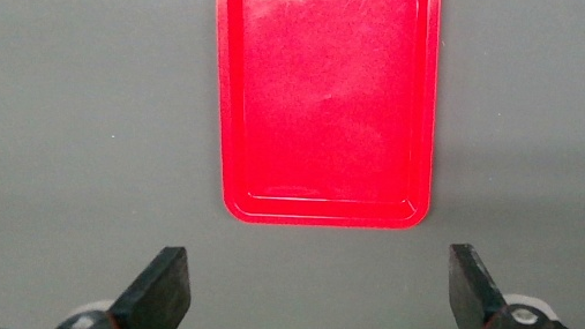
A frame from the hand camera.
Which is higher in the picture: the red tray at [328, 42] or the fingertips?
The red tray at [328, 42] is higher in the picture.
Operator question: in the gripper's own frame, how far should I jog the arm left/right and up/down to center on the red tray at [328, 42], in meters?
The gripper should go 0.016 m left and 0.106 m up.
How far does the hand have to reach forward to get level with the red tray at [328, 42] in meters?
Still 0.408 m.
